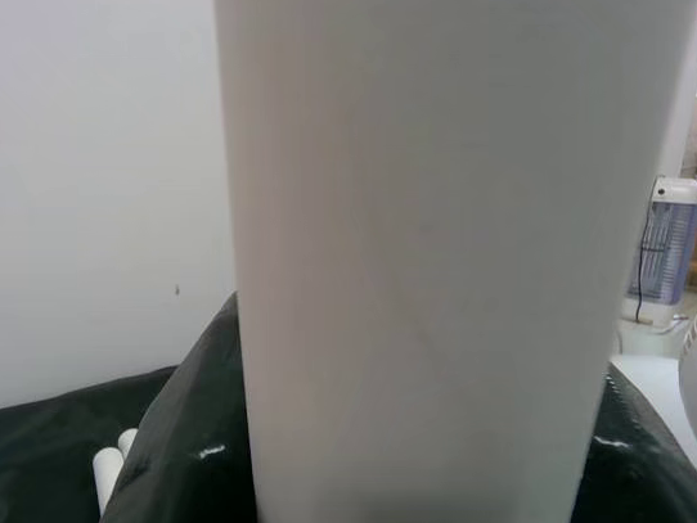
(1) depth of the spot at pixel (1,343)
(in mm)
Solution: 532 mm
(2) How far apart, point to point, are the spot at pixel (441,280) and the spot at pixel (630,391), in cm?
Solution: 4 cm
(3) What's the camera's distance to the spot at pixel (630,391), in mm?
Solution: 72 mm
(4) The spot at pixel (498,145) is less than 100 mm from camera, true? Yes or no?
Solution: Yes
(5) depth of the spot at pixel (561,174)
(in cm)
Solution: 5 cm
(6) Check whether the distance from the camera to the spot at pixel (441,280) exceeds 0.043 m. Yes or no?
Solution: Yes
